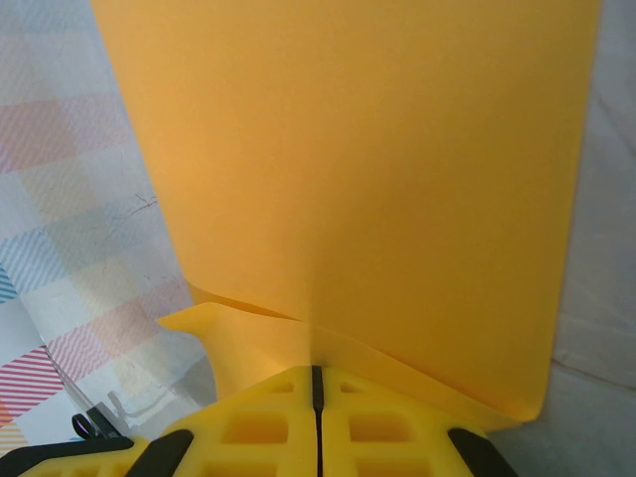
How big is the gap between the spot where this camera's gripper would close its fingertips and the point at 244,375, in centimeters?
3.7

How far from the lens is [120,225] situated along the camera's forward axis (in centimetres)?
14.6

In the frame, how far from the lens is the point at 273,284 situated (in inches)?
3.57

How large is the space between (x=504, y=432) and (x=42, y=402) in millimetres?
752

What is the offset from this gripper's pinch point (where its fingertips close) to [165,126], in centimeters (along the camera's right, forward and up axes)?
(-3.7, 0.1, 6.2)

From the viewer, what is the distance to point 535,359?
2.14 inches

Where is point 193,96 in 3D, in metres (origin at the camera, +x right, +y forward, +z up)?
(-0.025, 0.082, 0.030)

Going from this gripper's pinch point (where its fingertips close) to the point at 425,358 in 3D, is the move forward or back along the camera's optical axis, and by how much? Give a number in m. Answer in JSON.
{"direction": "back", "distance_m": 0.025}

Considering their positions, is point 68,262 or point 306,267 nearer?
point 306,267

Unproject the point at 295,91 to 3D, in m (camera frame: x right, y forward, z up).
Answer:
(-0.003, 0.063, 0.024)

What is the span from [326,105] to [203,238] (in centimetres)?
5.9

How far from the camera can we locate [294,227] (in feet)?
0.254

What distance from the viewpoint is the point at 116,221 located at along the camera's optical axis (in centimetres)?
14.7

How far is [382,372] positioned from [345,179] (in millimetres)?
39

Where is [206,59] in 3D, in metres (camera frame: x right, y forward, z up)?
(-0.020, 0.074, 0.035)

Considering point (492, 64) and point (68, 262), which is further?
point (68, 262)

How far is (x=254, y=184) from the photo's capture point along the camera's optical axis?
0.263ft

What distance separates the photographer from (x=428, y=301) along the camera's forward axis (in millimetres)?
63

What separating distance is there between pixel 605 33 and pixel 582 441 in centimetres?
5.3

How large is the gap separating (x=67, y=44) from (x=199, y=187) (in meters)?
0.067

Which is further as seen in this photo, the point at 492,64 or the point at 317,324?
the point at 317,324

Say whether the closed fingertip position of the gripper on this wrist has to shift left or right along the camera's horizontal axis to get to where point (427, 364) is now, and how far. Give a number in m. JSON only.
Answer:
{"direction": "right", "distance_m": 0.019}

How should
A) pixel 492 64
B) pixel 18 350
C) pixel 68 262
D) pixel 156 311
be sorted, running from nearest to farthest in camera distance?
pixel 492 64 → pixel 156 311 → pixel 68 262 → pixel 18 350

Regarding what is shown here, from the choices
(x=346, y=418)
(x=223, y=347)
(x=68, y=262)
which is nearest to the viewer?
(x=346, y=418)

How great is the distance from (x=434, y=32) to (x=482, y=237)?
0.086 ft

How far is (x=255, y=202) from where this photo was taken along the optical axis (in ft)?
0.270

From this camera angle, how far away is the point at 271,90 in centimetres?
6.6
